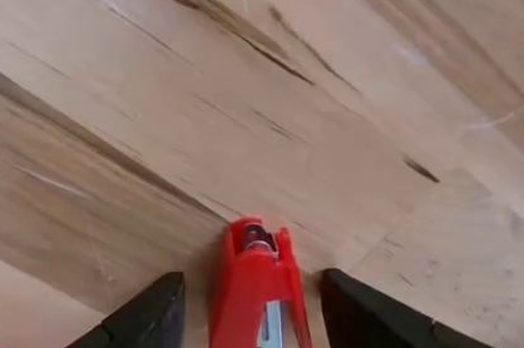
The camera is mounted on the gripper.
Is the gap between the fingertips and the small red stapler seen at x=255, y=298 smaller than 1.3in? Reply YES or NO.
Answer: YES
